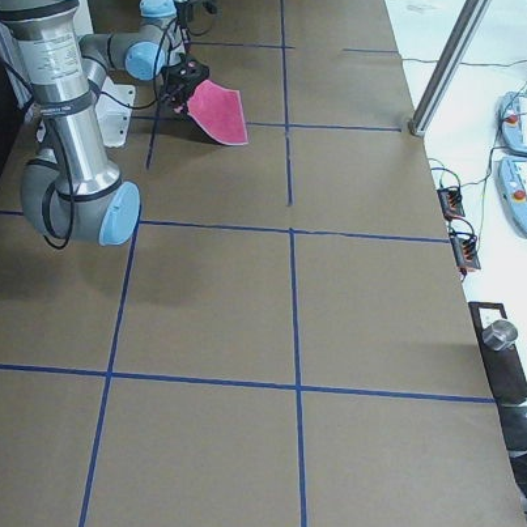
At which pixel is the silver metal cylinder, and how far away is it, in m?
(500, 334), 1.083 m
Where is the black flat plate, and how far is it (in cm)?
(505, 370), 106.4 cm
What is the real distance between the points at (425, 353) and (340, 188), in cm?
48.4
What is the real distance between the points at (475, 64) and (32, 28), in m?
1.749
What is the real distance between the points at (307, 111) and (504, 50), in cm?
97.2
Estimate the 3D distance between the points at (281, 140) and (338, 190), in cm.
23.1
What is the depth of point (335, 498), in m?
0.890
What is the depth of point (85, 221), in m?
0.852
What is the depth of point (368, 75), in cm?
161.1
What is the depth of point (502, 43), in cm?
188.2
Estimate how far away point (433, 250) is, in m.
1.200
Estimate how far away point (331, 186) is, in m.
1.323
